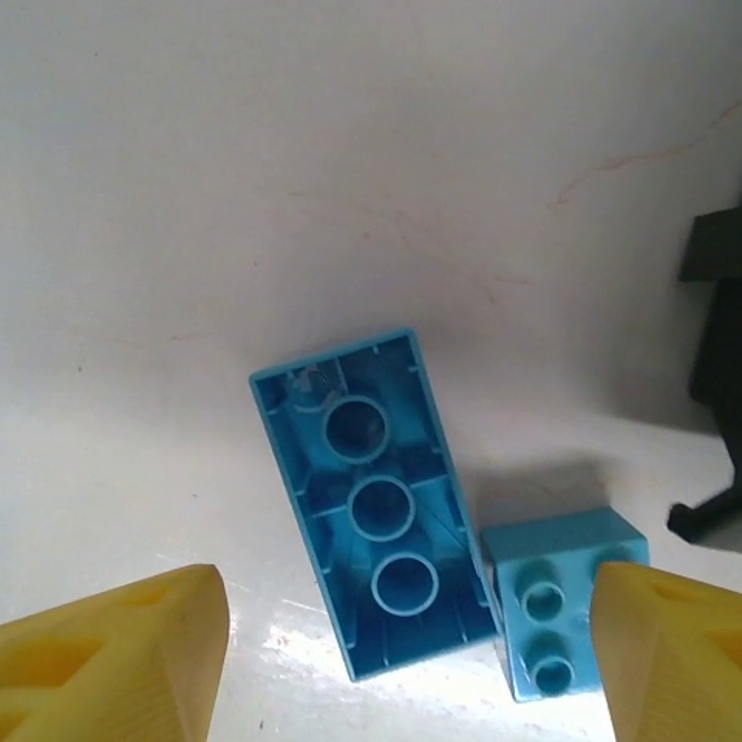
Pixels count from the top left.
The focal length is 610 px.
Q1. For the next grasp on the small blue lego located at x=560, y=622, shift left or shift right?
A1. Right

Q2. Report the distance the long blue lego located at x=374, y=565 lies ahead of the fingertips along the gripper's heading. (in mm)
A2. About 20 mm

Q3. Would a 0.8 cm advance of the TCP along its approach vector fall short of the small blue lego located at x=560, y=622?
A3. Yep

